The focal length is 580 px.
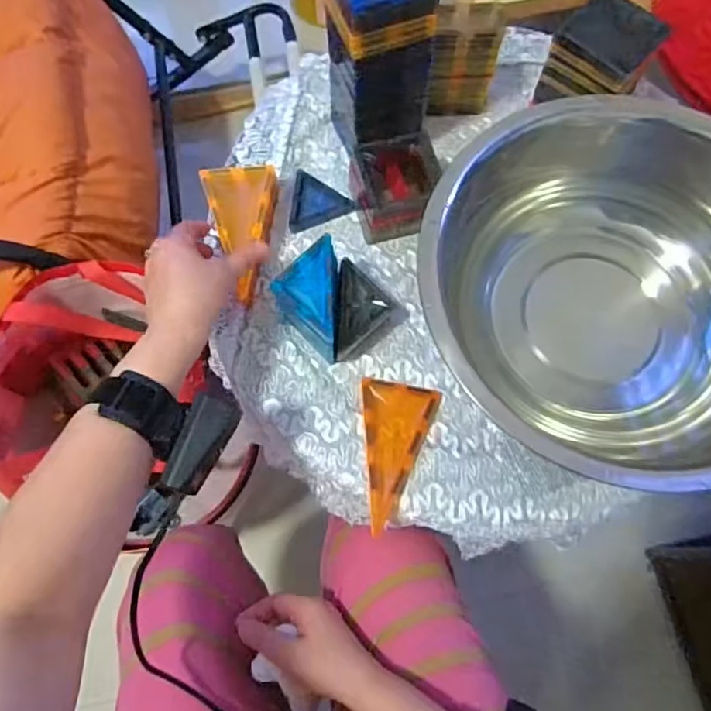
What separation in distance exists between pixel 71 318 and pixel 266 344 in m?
0.338

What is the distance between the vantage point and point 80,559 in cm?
35.6

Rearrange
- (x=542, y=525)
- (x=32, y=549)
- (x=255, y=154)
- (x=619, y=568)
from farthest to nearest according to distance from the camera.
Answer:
(x=619, y=568)
(x=255, y=154)
(x=542, y=525)
(x=32, y=549)

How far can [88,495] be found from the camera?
364 mm

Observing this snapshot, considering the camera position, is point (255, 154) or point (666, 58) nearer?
point (255, 154)

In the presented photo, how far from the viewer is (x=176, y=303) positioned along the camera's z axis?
1.447 ft

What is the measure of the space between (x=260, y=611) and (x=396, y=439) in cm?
21.0

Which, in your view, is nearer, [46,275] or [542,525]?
[542,525]

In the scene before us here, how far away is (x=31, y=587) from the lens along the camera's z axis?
329 millimetres

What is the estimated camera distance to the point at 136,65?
107.8 centimetres

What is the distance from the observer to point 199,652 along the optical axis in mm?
547

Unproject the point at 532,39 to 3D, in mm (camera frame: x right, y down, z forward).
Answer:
(211, -377, 688)

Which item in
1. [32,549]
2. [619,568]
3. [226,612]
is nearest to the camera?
[32,549]

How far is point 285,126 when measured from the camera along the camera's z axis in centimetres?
63.7

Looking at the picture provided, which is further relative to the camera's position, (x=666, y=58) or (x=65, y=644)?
(x=666, y=58)

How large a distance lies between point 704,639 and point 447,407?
803mm

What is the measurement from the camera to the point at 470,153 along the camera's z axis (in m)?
0.506

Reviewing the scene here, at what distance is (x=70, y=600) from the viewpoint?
346mm

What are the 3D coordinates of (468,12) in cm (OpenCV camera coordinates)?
(11.1, -33.6, 56.6)

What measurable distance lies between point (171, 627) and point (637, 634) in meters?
0.896

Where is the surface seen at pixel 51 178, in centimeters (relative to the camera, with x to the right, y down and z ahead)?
(-40.9, -23.8, 77.6)

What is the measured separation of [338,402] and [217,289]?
15.8 centimetres

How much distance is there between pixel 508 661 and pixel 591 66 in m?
1.047
